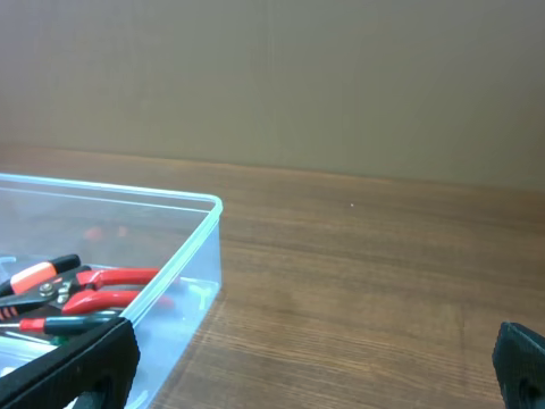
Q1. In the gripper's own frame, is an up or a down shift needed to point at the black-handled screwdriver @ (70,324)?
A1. down

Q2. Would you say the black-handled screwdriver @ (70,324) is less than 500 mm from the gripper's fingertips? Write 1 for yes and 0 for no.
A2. 1

